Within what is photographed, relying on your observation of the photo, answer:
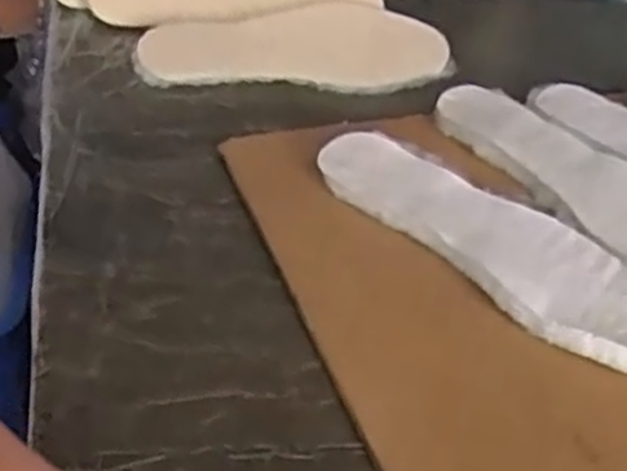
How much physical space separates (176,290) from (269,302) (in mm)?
63

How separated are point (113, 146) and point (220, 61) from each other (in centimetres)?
15.2

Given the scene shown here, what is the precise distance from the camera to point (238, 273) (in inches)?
22.55

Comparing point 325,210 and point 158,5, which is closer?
point 325,210

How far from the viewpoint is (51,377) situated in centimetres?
48.5

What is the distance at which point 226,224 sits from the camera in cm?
60.9

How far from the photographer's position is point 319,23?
77.9 centimetres

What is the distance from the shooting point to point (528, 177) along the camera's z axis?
2.187 ft

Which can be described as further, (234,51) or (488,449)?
(234,51)

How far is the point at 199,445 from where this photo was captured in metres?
0.46

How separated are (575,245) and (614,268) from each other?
0.03m

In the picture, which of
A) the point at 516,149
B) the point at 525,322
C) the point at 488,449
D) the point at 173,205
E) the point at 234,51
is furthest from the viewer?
the point at 234,51

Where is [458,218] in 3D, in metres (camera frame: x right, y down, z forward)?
(0.104, -0.012, 0.606)

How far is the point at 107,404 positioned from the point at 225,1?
1.457ft

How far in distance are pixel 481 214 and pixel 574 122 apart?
0.17 m

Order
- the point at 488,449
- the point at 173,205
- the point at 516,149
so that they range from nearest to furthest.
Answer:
the point at 488,449, the point at 173,205, the point at 516,149

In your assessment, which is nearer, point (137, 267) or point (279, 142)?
point (137, 267)

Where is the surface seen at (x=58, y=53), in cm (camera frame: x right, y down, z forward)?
(-22.9, -16.3, 74.9)

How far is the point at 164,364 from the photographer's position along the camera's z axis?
0.51m

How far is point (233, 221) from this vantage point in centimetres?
61.3

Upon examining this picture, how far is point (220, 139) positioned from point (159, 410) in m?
0.28

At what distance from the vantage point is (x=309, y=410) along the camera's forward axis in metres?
0.49

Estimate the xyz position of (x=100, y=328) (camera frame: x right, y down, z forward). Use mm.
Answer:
(-135, 58, 522)
